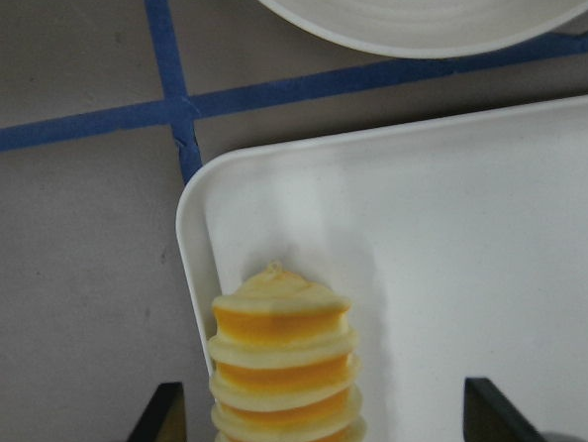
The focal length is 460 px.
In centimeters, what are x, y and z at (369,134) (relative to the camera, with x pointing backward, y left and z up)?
(-18.5, -3.0, 3.5)

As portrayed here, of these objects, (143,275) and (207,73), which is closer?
(207,73)

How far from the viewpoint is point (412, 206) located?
20.0 cm

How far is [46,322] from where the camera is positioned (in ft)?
0.735

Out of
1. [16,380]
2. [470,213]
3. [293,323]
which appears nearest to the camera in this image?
[293,323]

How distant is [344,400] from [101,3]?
0.627 ft

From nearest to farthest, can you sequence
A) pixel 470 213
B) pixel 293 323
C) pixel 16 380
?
pixel 293 323 < pixel 470 213 < pixel 16 380

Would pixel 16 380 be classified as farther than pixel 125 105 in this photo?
Yes

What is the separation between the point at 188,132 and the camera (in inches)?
7.79

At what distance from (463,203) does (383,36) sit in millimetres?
78

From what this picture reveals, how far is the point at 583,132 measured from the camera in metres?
0.189

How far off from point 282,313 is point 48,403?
0.491ft

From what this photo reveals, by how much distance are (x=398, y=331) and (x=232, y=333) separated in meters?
0.081

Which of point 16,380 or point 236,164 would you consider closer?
point 236,164

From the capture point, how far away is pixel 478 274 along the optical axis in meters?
0.206

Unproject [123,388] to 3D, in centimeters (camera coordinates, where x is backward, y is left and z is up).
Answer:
(-23.1, 8.7, -8.5)

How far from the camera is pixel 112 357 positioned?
0.745ft

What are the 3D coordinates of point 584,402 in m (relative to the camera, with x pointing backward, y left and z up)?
(-0.220, -0.139, -0.087)

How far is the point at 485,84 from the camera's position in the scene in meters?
0.188

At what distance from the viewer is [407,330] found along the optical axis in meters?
0.215

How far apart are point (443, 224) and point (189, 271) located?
0.112 meters

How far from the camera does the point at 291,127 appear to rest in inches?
7.69

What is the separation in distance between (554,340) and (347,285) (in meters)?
0.099
